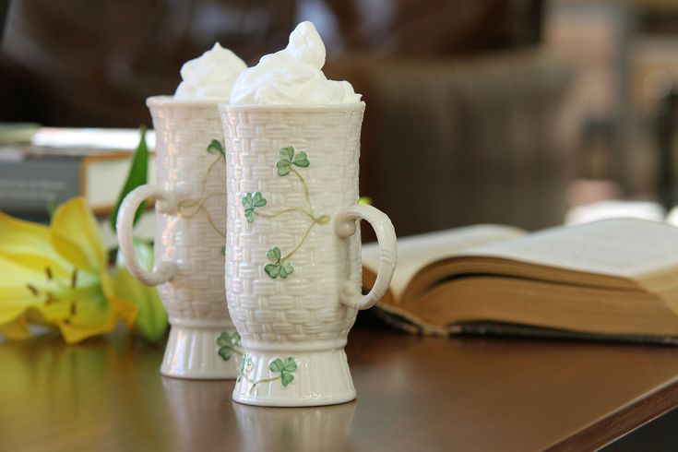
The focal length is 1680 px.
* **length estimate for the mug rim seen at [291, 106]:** 7.2 centimetres.
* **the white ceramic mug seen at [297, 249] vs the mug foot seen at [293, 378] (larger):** The white ceramic mug.
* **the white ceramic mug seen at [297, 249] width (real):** 8.3 centimetres.
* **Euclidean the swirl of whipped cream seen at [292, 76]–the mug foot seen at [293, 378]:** 15.1 centimetres.
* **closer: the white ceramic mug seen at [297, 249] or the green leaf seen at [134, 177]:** The white ceramic mug.
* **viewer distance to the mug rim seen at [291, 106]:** 82.5 centimetres.
